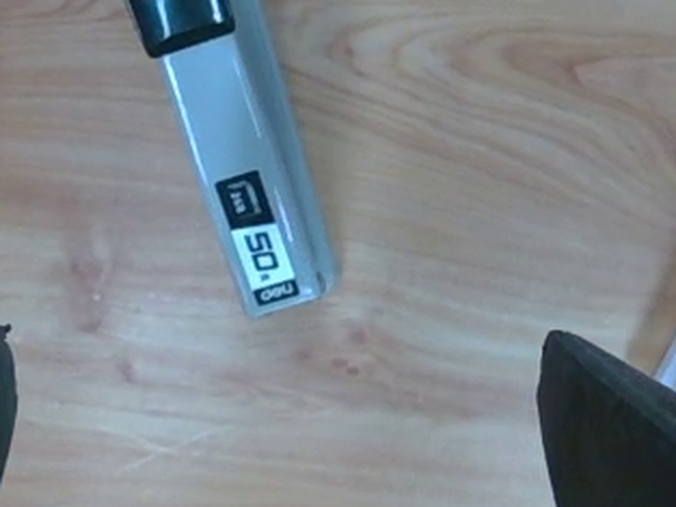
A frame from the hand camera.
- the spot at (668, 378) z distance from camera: 299 mm
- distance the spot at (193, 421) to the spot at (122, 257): 60 mm
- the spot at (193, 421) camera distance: 313 mm
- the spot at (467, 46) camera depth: 298 mm
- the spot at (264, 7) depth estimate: 297 mm
